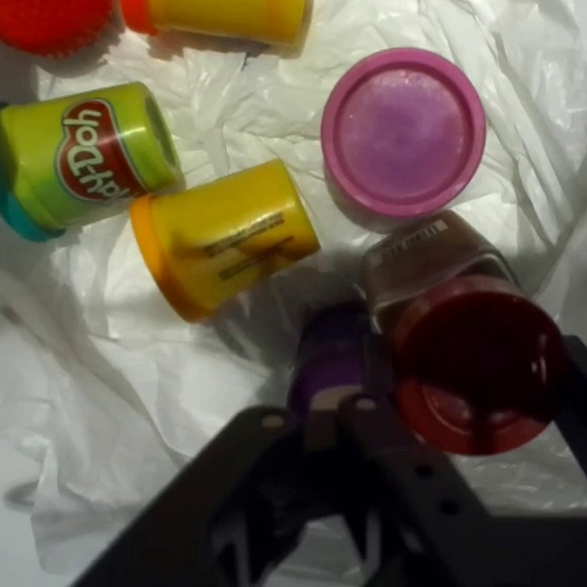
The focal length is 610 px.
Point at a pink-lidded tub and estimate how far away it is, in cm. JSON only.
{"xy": [405, 135], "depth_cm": 19.4}
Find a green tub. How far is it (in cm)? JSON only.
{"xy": [73, 155], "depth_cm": 20.5}
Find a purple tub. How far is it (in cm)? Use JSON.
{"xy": [333, 366], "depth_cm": 21.2}
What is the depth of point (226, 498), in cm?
9.6
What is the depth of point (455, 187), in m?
0.194
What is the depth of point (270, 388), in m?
0.274
